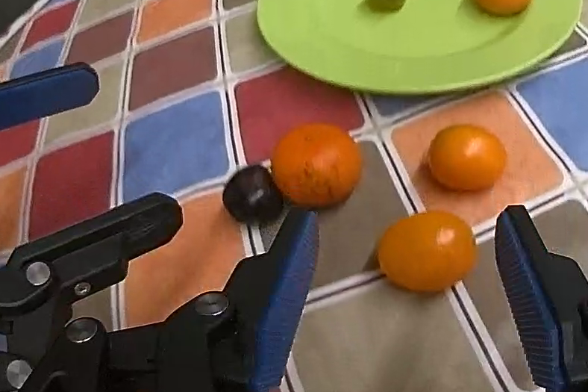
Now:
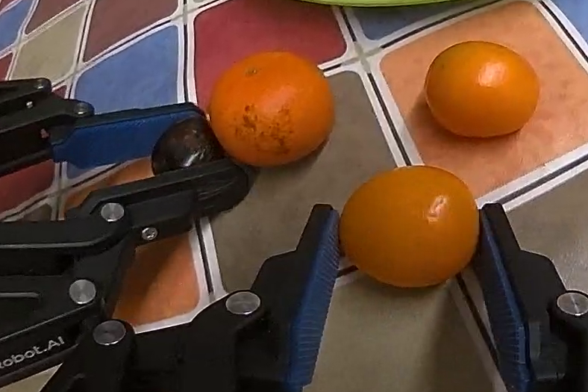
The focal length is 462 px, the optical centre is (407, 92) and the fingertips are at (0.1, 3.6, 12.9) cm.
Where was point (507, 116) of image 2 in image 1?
[485, 176]
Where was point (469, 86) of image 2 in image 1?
[459, 154]
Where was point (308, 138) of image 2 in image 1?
[346, 187]
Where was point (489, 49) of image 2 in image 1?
[472, 129]
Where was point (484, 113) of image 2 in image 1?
[469, 173]
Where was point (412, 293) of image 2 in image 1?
[424, 296]
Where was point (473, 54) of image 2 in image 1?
[461, 132]
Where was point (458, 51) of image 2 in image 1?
[450, 130]
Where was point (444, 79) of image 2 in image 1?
[441, 148]
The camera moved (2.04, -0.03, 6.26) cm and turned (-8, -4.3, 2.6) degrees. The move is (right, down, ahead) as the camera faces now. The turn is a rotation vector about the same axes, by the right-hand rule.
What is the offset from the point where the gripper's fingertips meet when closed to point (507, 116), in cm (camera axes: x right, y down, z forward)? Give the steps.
Same point in image 1: (485, 176)
Lens distortion: too large to triangulate
Depth ≈ 13.5 cm
Right of the camera = (x - centre x) × depth / focal length = (507 - 407) × 13.5 / 462 = 2.9 cm
Down from the camera = (y - centre y) × depth / focal length = (116 - 92) × 13.5 / 462 = 0.7 cm
From the fingertips = (right, down, depth) - fingertips = (2.9, 0.7, 13.5) - (0.1, 3.6, 12.9) = (2.8, -2.9, 0.6) cm
Would closing now pinch that exact spot? no
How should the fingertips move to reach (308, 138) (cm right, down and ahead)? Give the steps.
Same point in image 1: (346, 187)
Lens distortion: small
Without the rotation = (346, 187) rotated by (8, 4.3, -2.6) degrees = (385, 123)
Disparity in x = 385 - 308 = 77 px
Pixels from centre = 385 - 407 = -22 px
Depth = (focal length × move right - pixels from centre × move ahead) / disparity = (462 × 2.04 - (-22) × 6.26) / 77 = (942.48 - (-137.72)) / 77 = 1080.2 / 77 = 14.0 cm
Right of the camera = (x - centre x) × depth / focal length = (308 - 407) × 14.0 / 462 = -3.0 cm
Down from the camera = (y - centre y) × depth / focal length = (138 - 92) × 14.0 / 462 = 1.4 cm
From the fingertips = (right, down, depth) - fingertips = (-3.0, 1.4, 14.0) - (0.1, 3.6, 12.9) = (-3.1, -2.2, 1.1) cm
Would closing now pinch that exact spot? no
